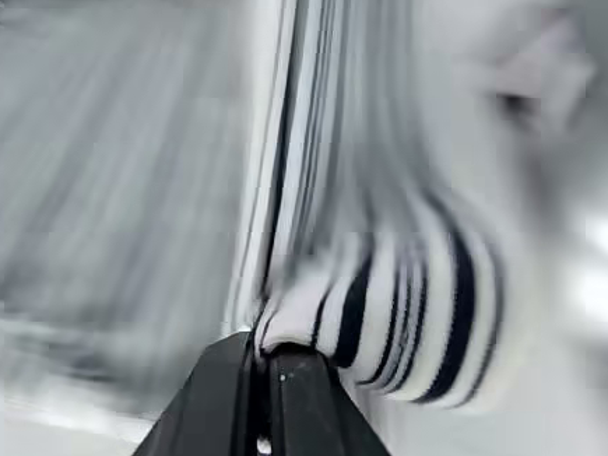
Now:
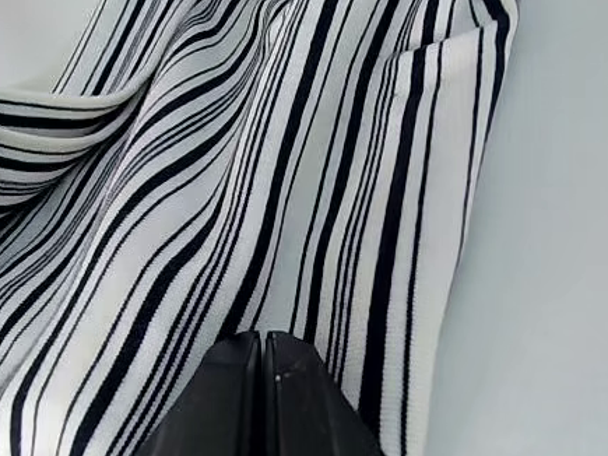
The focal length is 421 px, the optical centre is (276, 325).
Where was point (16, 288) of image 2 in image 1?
out of view
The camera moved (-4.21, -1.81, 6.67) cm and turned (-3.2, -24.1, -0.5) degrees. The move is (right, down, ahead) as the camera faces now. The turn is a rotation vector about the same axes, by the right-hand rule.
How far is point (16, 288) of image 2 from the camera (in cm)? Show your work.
In image 1: out of view, so can't triangulate
Depth ≈ 14.1 cm
